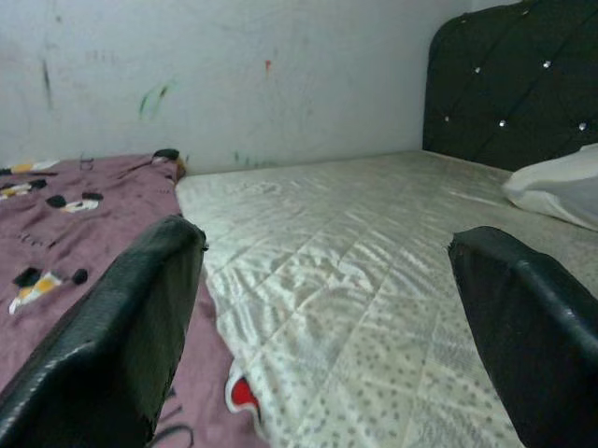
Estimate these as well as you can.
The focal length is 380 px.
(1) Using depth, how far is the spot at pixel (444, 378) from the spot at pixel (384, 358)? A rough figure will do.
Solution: 7 cm
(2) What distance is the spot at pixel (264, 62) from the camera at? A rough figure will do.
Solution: 142 cm
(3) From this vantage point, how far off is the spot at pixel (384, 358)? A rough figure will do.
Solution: 47 cm
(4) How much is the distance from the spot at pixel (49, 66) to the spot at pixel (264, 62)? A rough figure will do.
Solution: 71 cm
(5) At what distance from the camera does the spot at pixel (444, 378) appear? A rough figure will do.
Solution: 43 cm
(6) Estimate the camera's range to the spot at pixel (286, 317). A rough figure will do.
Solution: 56 cm
